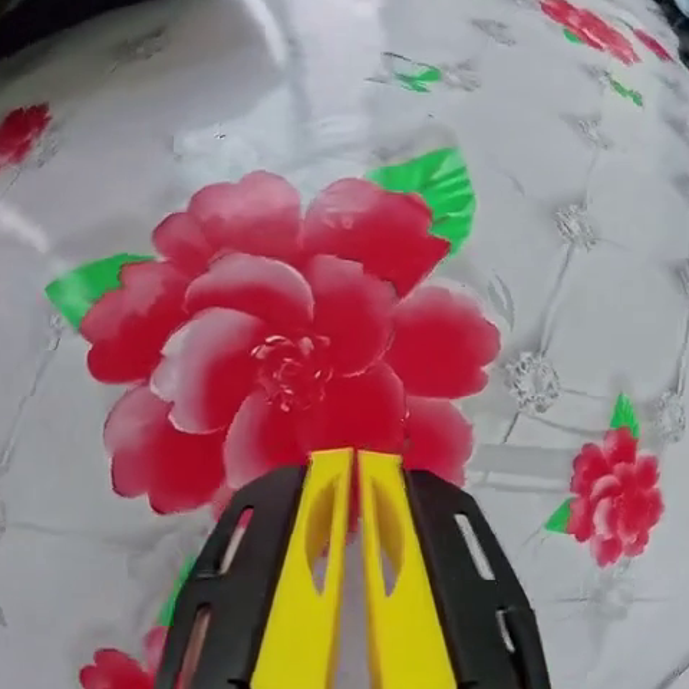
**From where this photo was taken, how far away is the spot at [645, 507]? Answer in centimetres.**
Its depth is about 19.9cm.

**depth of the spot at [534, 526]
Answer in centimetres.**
Around 18.6cm.

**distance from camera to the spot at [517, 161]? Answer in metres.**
That's 0.262m.

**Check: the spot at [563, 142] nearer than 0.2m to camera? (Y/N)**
N

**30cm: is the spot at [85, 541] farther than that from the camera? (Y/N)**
N

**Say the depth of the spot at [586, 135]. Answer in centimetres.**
29.1cm or so.

